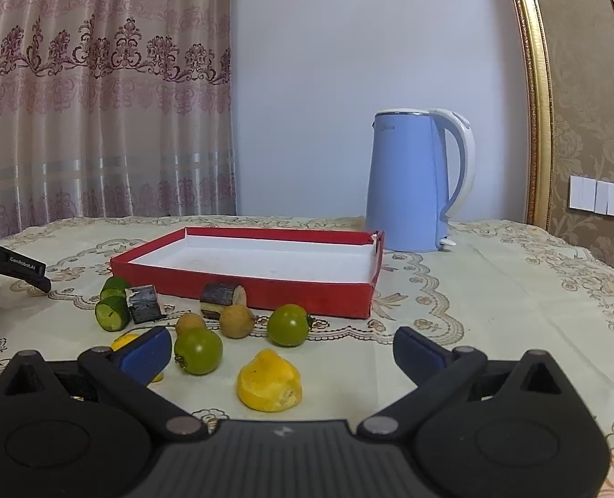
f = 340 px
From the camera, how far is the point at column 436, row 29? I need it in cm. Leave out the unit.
88.5
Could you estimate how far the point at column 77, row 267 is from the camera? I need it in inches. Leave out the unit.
17.2
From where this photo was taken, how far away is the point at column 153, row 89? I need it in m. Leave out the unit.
1.102
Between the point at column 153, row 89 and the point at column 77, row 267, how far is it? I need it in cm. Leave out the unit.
96.1
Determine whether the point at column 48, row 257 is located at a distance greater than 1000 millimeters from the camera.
No.
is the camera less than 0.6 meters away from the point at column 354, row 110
No.
